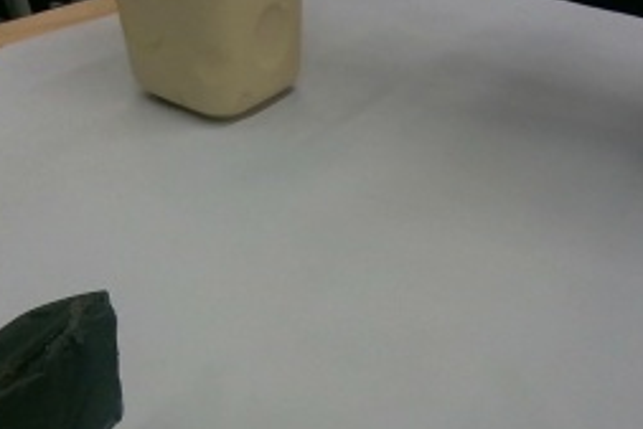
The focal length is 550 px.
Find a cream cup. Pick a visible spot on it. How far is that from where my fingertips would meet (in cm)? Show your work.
Where the fingertips would meet: at (385, 331), depth ≈ 11.4 cm
Cream cup: at (214, 49), depth ≈ 28.4 cm
Forward = object depth - fingertip depth = 28.4 - 11.4 = 17.0 cm
Right of the fingertips ≈ -7.3 cm
Down from the fingertips ≈ -13.4 cm
Straight-line distance = √(forward² + right² + down²) = √(17.0² + (-7.3)² + (-13.4)²) = 22.8 cm
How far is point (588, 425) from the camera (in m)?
0.185
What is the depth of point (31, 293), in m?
0.212
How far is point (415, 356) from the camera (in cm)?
20.2
